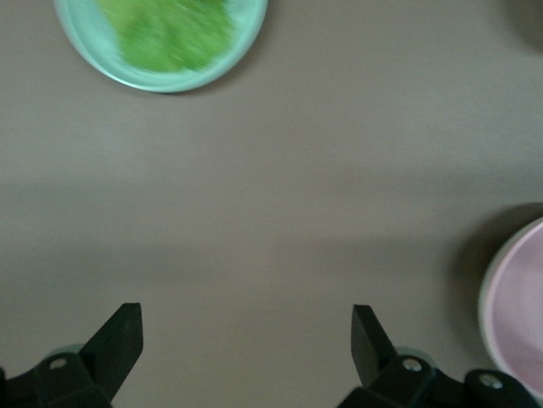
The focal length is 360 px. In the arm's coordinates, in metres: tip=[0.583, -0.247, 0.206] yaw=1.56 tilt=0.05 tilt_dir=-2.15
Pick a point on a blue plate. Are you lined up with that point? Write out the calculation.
Blue plate: at (88, 30)
Going straight down, the gripper lands at: (268, 238)
Offset right in the image ≈ -0.172 m
Offset up in the image ≈ 0.211 m
Image right, in the arm's axes = (cos(yaw), sin(yaw)) = (cos(1.56), sin(1.56)) = (0.011, 1.000)
Image up, in the arm's axes = (-sin(yaw), cos(yaw)) = (-1.000, 0.011)
Move = offset right · image right + offset up · image up = -0.172 · (0.011, 1.000) + 0.211 · (-1.000, 0.011) = (-0.213, -0.170) m
New position = tip + move = (0.583, -0.247) + (-0.213, -0.170) = (0.370, -0.417) m
Distance to move = √((-0.213)² + (-0.170)²) = 0.273 m
Lined up (within 0.02 m)? 0.273 ≥ 0.02, so no
